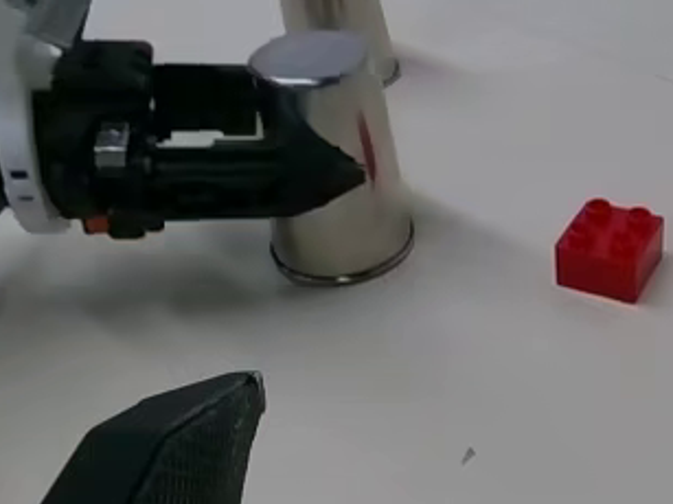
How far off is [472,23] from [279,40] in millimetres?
209

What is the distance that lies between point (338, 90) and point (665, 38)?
23.4 cm

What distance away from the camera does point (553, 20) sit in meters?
0.480

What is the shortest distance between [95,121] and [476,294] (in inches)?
5.45

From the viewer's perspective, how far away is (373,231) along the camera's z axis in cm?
32.0

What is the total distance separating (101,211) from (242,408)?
0.209m

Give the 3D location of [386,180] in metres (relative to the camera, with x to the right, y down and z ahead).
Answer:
(0.019, -0.026, 0.316)

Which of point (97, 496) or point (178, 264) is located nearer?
point (97, 496)

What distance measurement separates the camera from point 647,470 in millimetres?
230

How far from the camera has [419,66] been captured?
462 millimetres

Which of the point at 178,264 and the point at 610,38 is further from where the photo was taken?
the point at 610,38

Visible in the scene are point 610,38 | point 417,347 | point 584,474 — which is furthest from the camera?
point 610,38

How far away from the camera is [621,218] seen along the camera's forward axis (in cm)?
30.0

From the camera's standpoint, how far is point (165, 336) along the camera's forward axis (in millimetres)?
321

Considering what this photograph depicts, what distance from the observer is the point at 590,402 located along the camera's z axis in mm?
255

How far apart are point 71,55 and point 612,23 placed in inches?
11.54

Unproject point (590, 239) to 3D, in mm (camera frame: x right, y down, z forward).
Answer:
(89, -5, 294)

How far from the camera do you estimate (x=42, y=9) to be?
0.279m

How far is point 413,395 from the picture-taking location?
27.3cm

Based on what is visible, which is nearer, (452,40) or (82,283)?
(82,283)

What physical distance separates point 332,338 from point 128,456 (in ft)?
0.750

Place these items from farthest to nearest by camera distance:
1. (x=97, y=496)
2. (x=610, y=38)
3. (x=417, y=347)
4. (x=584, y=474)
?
1. (x=610, y=38)
2. (x=417, y=347)
3. (x=584, y=474)
4. (x=97, y=496)

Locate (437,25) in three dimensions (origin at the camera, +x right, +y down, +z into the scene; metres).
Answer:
(0.058, -0.129, 0.499)
